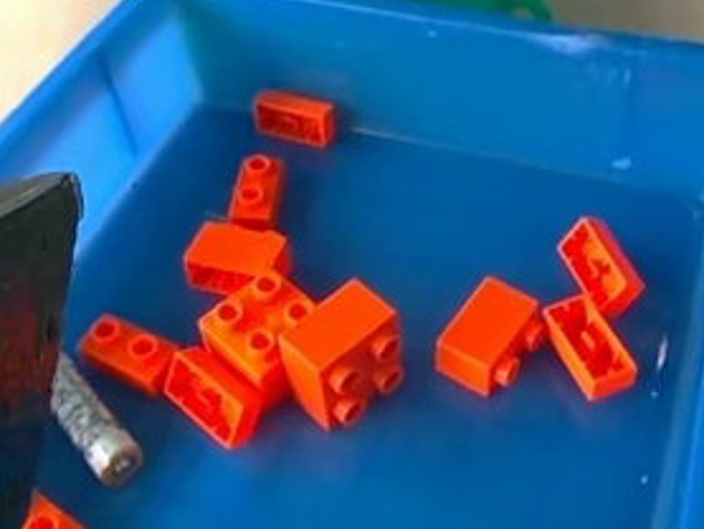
point (284,310) distance to camera (meters) = 0.287
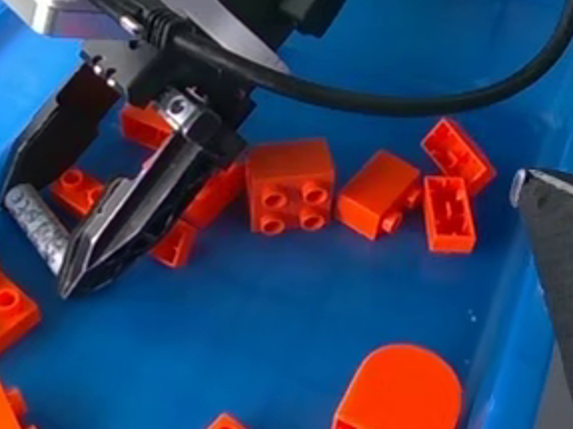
point (442,428) distance to camera (meters) = 0.216
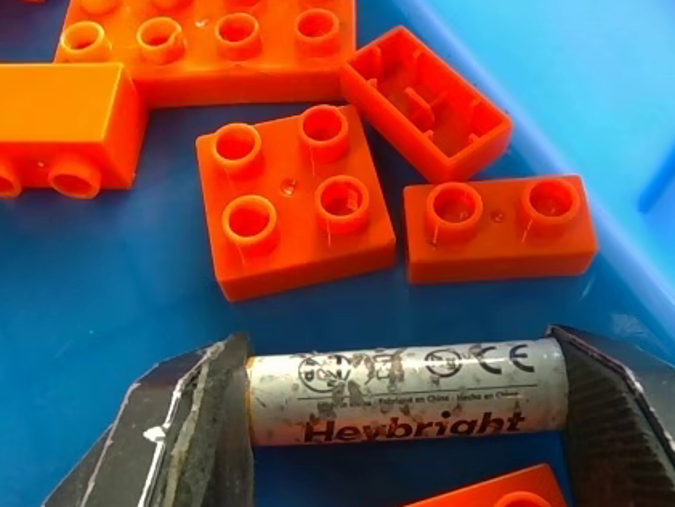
point (451,315) distance to camera (meters) = 0.108
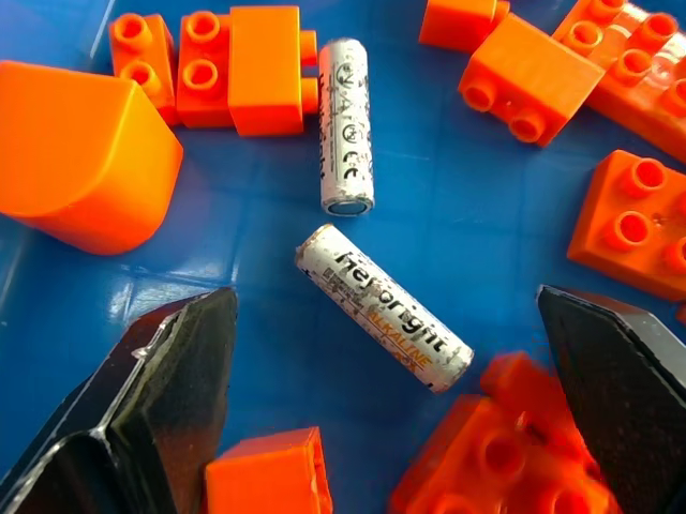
point (324,395) distance to camera (meters) = 0.103
